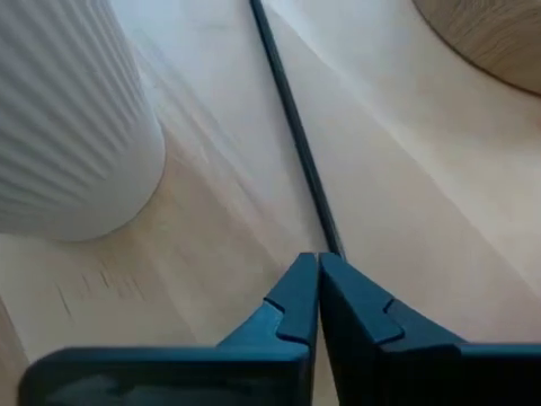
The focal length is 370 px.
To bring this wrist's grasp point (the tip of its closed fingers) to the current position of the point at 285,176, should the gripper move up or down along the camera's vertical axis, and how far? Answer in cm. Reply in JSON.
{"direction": "up", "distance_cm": 2.7}

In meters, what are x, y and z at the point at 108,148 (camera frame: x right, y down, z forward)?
(-0.039, -0.013, 0.091)

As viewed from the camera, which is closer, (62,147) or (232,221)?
(62,147)

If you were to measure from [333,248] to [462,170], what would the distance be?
0.05 m

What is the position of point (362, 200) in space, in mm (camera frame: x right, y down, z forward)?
(30, -1, 119)

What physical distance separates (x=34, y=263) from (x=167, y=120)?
64mm

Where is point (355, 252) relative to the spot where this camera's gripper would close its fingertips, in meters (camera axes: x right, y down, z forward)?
(0.011, -0.003, 0.005)

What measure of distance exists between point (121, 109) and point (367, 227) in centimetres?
7.8

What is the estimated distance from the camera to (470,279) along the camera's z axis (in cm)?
10.8

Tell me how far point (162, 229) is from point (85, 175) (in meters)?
0.04

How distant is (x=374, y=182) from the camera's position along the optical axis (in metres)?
0.12

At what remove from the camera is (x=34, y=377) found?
0.04 m

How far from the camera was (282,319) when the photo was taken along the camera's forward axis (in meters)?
0.07

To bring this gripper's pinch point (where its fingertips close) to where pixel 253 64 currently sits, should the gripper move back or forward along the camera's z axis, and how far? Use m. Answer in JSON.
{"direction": "forward", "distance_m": 0.030}

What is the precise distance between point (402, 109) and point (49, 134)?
0.11 meters

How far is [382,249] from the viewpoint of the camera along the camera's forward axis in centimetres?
11.3

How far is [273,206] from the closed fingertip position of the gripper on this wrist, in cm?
2.6

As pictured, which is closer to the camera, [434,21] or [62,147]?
[62,147]

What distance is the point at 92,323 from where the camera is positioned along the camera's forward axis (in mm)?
113

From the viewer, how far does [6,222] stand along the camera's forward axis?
84 millimetres

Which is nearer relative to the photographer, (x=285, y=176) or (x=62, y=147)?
(x=62, y=147)

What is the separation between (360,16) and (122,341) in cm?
14.4

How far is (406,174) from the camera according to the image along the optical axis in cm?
12.0

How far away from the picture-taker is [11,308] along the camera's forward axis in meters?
0.12

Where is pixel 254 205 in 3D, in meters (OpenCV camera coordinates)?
(-0.005, 0.001, 0.121)
